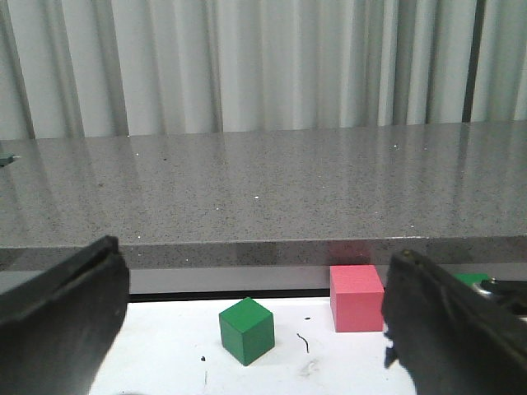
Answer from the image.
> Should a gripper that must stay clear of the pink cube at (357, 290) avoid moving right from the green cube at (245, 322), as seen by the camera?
Yes.
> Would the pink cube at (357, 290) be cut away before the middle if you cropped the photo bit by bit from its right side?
Yes.
